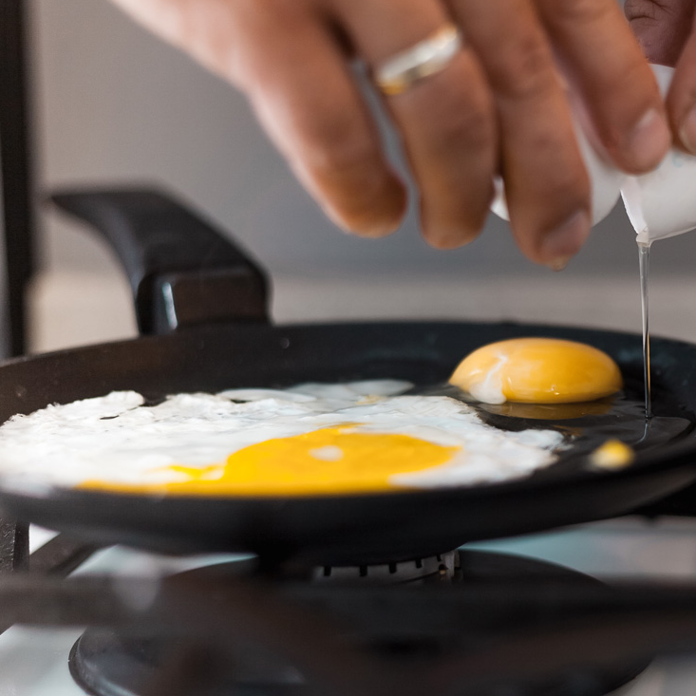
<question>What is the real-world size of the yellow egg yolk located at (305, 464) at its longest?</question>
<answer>8.2 centimeters</answer>
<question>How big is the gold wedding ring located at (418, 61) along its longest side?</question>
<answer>1.9 centimeters</answer>
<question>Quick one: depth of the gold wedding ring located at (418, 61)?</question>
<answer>29.9 centimeters</answer>
